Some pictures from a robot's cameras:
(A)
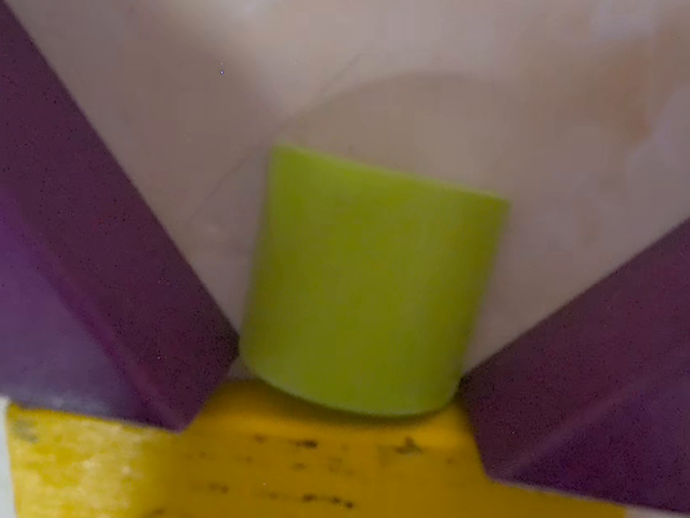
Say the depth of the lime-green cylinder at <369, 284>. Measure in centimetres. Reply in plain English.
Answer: 7.0 cm.
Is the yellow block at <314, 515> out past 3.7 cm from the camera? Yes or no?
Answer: Yes
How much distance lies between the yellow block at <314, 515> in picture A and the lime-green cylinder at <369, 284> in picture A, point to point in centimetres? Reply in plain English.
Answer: roughly 3.3 cm
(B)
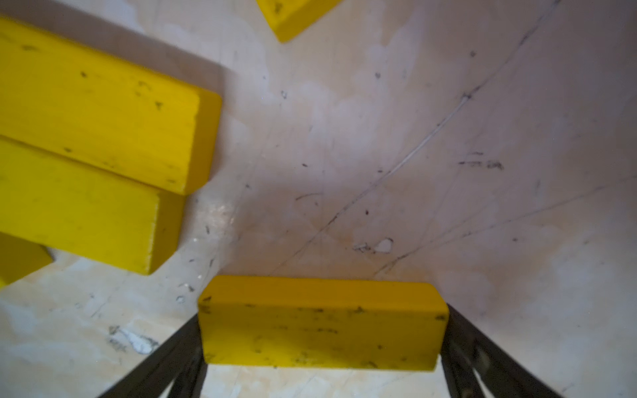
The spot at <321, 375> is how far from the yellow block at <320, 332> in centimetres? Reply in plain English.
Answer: Just about 4.3 cm.
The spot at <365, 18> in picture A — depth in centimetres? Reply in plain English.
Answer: Maybe 8.4 cm.
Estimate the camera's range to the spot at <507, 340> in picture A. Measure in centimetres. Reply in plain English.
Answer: Maybe 8.9 cm.
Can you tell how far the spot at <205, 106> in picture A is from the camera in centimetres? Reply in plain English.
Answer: Looks like 8.7 cm.
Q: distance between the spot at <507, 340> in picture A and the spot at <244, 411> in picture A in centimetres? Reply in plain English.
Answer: That's roughly 4.3 cm.
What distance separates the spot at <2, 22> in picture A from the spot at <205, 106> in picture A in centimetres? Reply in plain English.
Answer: approx 2.8 cm
